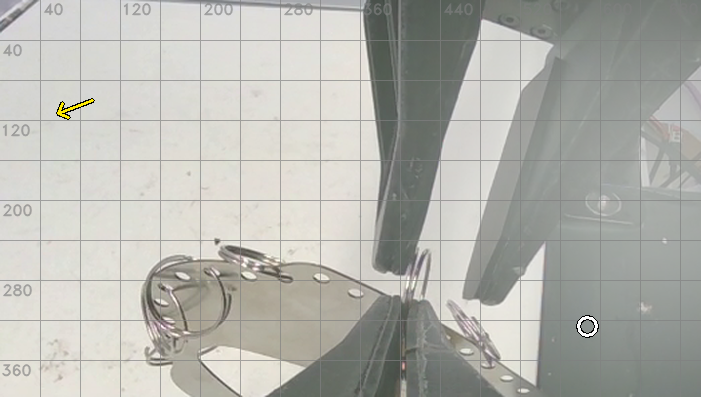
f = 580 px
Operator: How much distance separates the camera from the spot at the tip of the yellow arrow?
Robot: 682 millimetres
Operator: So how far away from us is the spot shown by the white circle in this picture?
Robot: 402 millimetres
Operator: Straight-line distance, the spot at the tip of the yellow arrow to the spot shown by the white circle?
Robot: 592 millimetres
